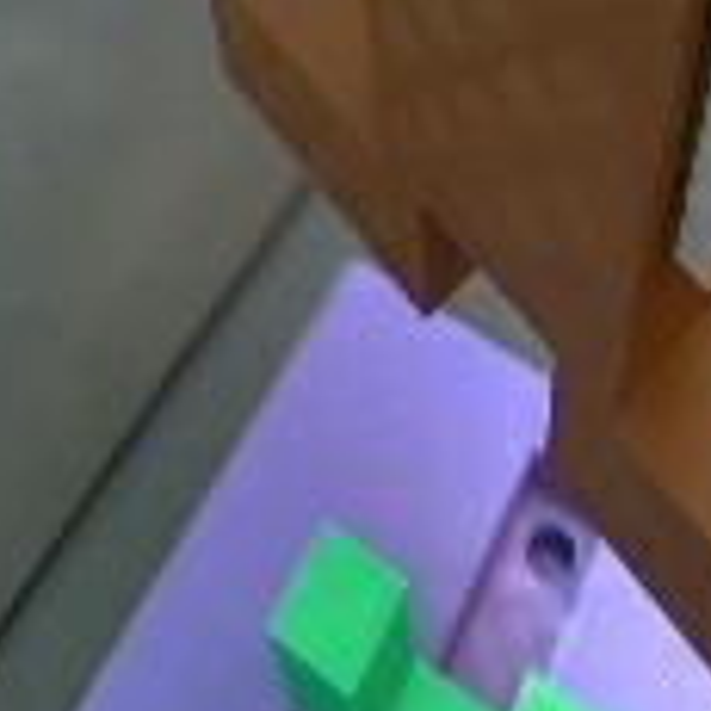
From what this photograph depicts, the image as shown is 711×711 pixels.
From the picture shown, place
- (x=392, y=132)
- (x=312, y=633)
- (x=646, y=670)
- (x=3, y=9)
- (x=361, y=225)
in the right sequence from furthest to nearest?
(x=3, y=9) > (x=646, y=670) > (x=312, y=633) > (x=361, y=225) > (x=392, y=132)

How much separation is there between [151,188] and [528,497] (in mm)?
202

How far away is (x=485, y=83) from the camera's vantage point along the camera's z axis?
0.147m

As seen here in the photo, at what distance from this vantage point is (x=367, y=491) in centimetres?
36.5

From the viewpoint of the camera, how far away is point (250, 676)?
341 millimetres

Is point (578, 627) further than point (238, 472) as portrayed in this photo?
No

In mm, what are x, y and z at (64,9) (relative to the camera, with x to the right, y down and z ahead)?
(-125, -113, 431)

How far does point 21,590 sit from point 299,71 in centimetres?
27.1

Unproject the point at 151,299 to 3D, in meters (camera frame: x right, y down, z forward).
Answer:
(-0.090, -0.020, 0.451)

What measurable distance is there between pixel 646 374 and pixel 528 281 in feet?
0.080

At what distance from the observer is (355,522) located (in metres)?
0.361

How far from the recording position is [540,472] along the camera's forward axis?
0.374 m

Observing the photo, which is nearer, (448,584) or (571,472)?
(571,472)

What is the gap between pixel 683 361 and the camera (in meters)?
0.170

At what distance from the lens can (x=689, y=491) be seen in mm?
160

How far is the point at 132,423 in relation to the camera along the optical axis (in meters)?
0.446

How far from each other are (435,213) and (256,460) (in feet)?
0.673

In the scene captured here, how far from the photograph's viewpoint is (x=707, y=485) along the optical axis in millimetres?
160

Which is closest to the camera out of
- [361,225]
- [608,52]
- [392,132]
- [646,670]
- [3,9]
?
[608,52]

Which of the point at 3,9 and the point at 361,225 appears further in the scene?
the point at 3,9

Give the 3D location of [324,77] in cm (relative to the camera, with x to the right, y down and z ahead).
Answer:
(-0.6, -4.4, 20.4)

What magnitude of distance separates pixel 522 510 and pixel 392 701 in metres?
0.086

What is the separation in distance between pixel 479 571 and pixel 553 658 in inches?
1.37
